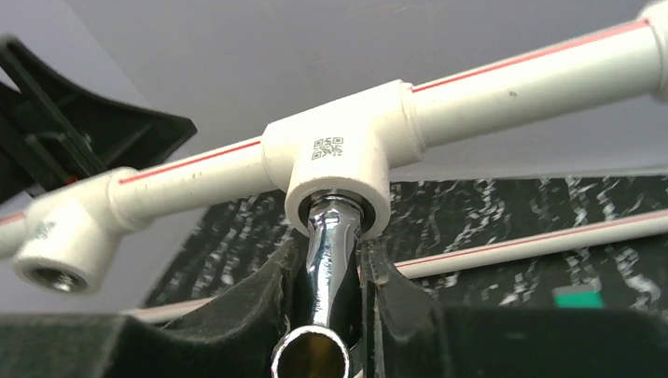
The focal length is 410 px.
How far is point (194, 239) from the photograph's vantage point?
0.842 meters

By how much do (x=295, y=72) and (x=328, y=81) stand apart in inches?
2.29

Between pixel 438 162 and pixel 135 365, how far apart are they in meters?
0.662

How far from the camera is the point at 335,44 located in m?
0.598

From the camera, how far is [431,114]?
14.7 centimetres

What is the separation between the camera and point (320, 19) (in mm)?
578

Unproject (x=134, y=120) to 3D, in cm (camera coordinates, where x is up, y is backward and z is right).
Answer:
(4.4, -26.6, -12.7)

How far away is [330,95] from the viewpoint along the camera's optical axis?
667 mm

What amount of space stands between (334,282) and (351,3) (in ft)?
1.666

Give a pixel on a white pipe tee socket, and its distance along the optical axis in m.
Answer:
(338, 164), 0.137 m

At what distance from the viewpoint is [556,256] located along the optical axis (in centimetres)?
49.2

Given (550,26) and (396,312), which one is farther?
(550,26)

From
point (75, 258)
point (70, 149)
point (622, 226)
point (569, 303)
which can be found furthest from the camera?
point (622, 226)

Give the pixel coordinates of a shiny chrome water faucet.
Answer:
[333, 281]

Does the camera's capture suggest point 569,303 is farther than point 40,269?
Yes

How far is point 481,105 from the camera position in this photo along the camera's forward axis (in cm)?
14.2

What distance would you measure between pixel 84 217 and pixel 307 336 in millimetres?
154

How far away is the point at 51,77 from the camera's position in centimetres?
22.1

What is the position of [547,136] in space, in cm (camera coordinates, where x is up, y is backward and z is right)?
(7.5, -56.6, 30.6)
